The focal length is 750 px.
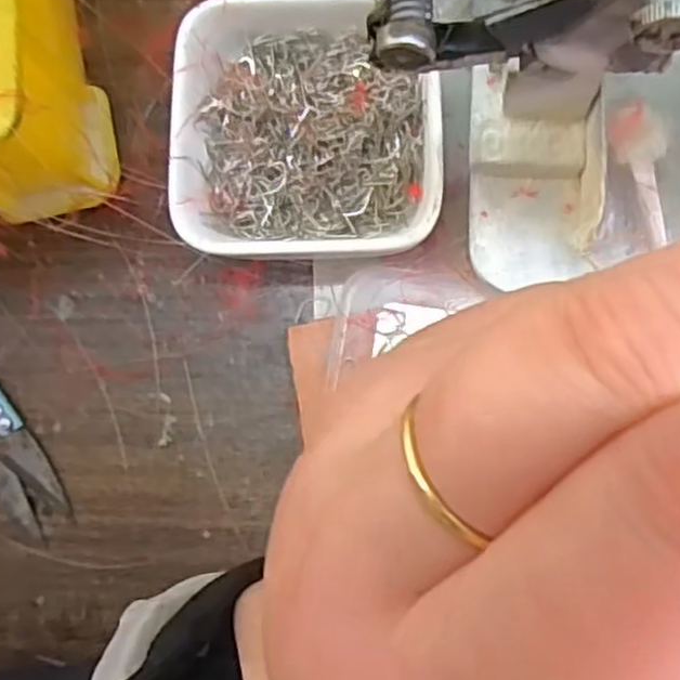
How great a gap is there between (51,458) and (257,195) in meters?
0.108

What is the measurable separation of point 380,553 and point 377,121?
0.172m

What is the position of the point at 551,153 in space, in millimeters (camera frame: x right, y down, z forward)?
(62, -55, 211)

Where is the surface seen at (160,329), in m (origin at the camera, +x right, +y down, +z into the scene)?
(-0.059, -0.004, 0.260)

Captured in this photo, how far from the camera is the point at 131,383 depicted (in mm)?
260

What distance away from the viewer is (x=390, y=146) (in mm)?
231

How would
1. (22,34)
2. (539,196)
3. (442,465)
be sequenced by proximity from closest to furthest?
(442,465)
(22,34)
(539,196)

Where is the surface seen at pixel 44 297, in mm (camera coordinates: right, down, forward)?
(-98, -15, 266)

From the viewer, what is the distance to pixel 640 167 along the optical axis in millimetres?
196

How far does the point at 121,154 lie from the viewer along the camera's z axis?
0.260 m

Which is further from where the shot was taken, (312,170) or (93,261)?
(93,261)

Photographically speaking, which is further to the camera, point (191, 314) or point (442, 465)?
point (191, 314)

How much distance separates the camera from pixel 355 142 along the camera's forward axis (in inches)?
9.11

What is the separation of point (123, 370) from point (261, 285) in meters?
0.053

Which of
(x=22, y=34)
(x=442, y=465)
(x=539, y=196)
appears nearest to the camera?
(x=442, y=465)

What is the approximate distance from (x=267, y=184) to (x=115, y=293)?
66 millimetres

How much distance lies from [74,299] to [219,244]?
0.217 feet

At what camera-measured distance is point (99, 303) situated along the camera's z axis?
0.865 ft

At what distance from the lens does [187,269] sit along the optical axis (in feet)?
0.850

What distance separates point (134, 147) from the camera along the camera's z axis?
0.857 ft

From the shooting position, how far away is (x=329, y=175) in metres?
0.236

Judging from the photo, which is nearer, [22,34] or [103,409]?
[22,34]

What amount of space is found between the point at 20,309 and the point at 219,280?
67 mm
